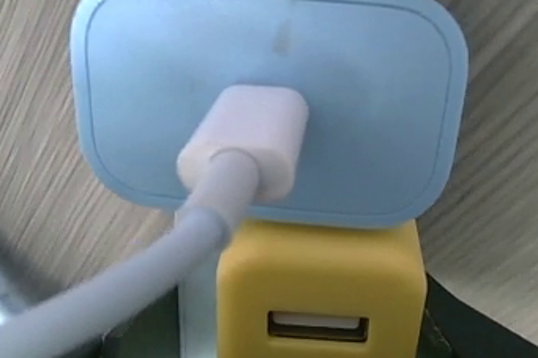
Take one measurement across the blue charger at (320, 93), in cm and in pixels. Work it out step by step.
True size ≈ 5.6 cm
Edges: (73, 67), (461, 108)
Size in the image = sqrt((461 - 73)^2 + (108 - 67)^2) = 390 px
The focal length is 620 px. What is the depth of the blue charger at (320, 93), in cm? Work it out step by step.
Depth = focal length * true size / size in the image = 620 * 5.6 / 390 = 8.9 cm
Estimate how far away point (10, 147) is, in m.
0.197
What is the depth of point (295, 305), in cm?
9.3
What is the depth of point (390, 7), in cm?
8.2
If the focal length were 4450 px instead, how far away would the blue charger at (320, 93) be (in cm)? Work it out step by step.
Depth = focal length * true size / size in the image = 4450 * 5.6 / 390 = 63.9 cm
